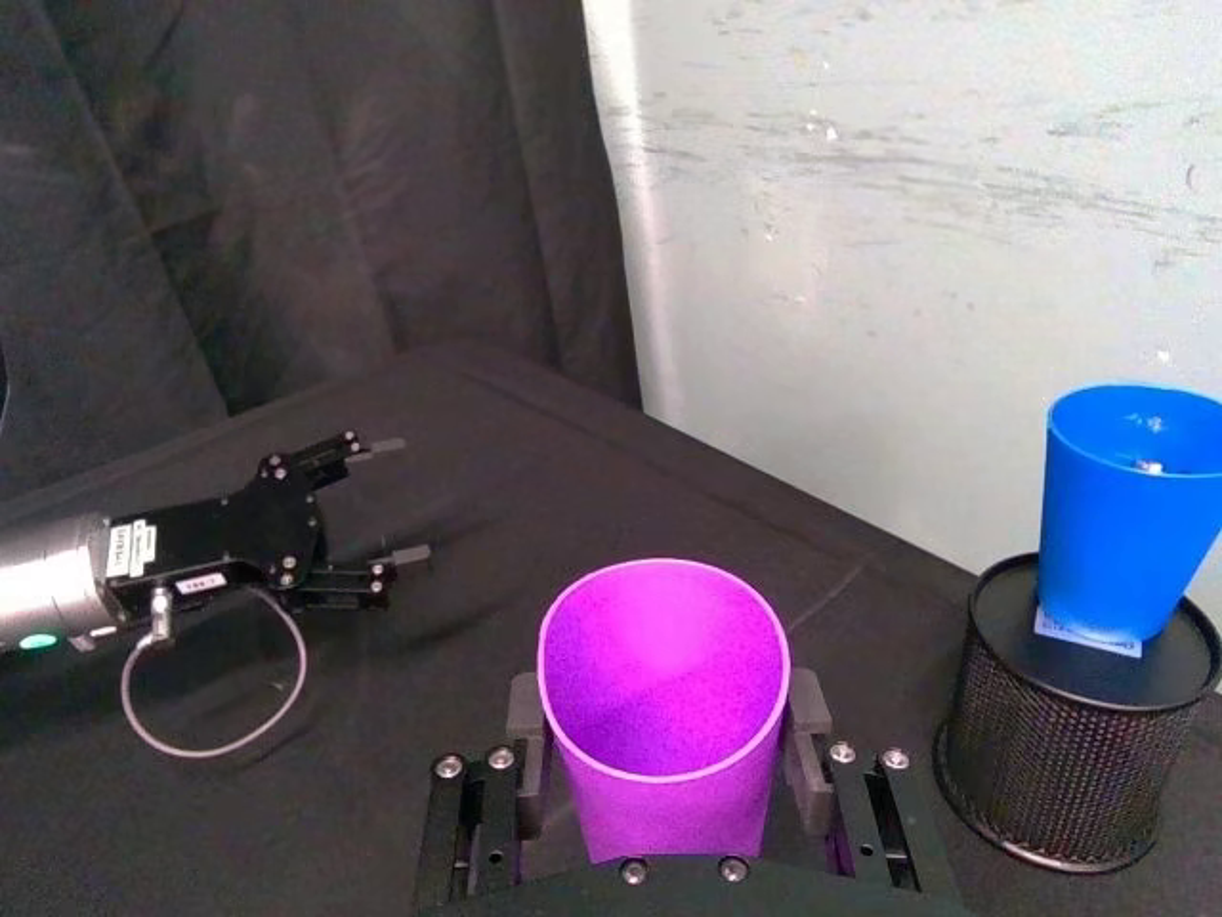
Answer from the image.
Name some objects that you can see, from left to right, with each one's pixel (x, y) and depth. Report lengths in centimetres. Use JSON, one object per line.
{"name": "black mesh pen holder", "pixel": [1058, 753], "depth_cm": 27.5}
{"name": "blue cup", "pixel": [1133, 503], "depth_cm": 24.0}

